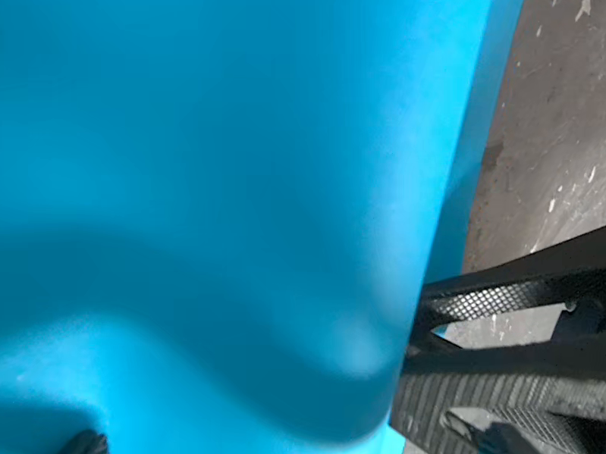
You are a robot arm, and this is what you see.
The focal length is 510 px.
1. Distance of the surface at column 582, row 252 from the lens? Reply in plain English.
Maybe 14.4 cm.
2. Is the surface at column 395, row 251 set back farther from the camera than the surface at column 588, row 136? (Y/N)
N
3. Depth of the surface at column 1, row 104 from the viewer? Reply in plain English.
Around 6.6 cm.
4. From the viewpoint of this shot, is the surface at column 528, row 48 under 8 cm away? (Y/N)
N
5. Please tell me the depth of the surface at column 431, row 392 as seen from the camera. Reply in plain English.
The surface at column 431, row 392 sits about 11.9 cm away.
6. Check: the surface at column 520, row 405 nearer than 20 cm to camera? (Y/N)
Y
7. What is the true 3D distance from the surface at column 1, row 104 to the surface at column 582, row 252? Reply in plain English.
Best guess: 14.3 cm.
